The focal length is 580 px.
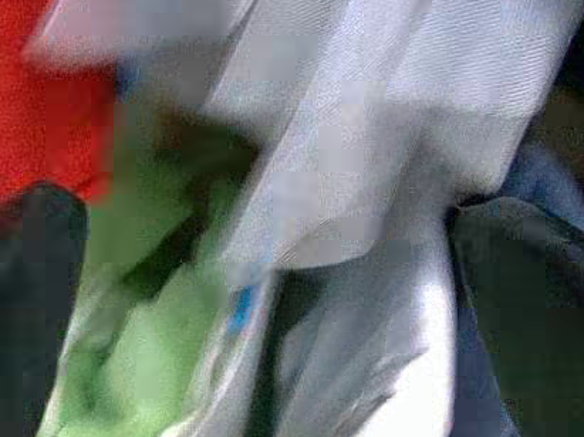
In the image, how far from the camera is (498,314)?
0.309 ft

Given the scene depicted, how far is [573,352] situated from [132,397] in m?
0.25

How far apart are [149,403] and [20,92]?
0.630 feet

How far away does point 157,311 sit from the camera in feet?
0.95

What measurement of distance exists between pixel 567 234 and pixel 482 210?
20 mm

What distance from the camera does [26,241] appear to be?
0.07m

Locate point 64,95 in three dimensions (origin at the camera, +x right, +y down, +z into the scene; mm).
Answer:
(-64, -35, 155)

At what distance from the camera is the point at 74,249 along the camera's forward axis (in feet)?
0.30

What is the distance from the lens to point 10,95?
0.14 metres

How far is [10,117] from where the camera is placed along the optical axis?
14.4 cm

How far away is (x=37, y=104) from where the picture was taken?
14.9cm

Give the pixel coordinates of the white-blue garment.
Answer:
[343, 37]

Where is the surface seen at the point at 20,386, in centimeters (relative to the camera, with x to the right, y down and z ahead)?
(-3.5, 2.2, 7.1)

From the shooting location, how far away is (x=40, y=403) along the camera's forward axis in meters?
0.08
